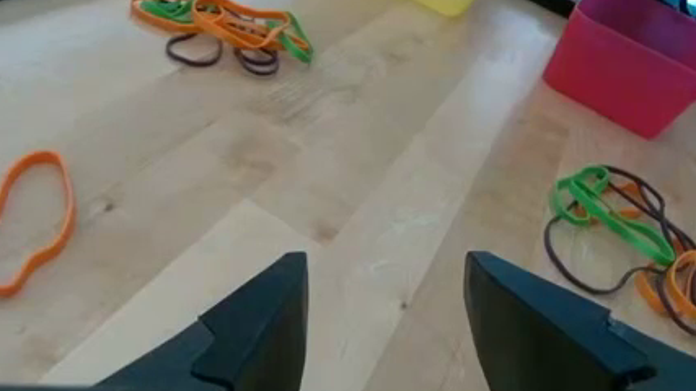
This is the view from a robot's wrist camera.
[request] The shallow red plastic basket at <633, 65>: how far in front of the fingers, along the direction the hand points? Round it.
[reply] Looks like 13 inches.
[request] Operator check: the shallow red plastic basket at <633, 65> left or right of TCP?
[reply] Right!
